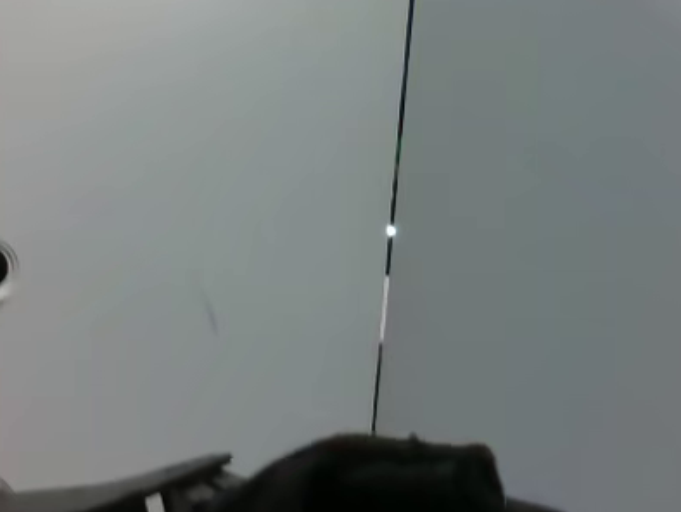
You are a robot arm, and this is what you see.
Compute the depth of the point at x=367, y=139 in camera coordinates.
about 96.6 cm
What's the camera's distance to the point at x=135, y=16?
about 86.9 cm
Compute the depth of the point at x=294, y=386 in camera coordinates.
about 89.8 cm
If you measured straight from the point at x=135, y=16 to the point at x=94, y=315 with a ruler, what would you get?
about 24.8 cm
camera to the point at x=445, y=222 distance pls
about 90.3 cm
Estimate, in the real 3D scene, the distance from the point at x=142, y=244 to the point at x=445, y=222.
about 25.5 cm
